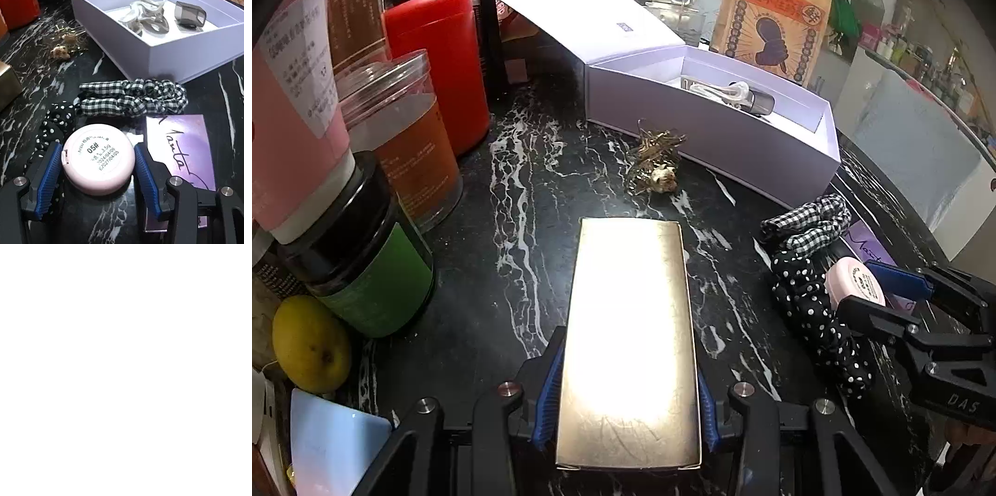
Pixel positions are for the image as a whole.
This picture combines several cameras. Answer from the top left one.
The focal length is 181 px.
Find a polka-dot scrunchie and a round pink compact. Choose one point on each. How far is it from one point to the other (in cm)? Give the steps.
Polka-dot scrunchie: at (55, 124), depth ≈ 13.0 cm
Round pink compact: at (99, 159), depth ≈ 10.8 cm
Gap across the image ≈ 3.7 cm
Depth gap = 13.0 - 10.8 = 2.2 cm
Distance = √(gap across the image² + depth gap²) = √(3.7² + 2.2²) = 4.3 cm
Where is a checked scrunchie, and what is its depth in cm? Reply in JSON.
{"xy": [134, 97], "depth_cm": 14.2}
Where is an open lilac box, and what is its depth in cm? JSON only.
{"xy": [163, 30], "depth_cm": 23.6}
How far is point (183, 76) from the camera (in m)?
0.167
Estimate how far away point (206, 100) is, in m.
0.158
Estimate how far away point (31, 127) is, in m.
0.161
